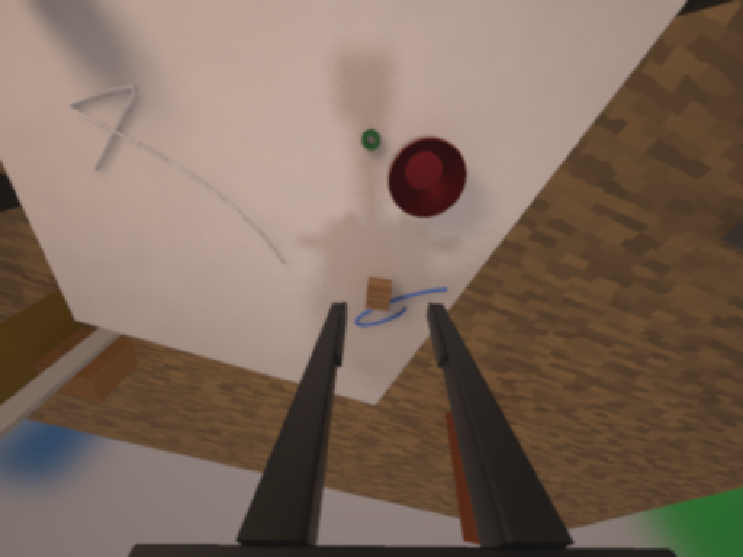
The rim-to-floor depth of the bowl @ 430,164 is 4.3 cm.
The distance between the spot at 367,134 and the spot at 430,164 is 8.3 cm.
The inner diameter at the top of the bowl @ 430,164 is 8.4 cm.
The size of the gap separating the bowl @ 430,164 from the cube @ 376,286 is 12.9 cm.
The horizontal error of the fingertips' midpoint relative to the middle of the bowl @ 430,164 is 3.6 cm.
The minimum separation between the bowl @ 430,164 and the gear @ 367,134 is 2.8 cm.
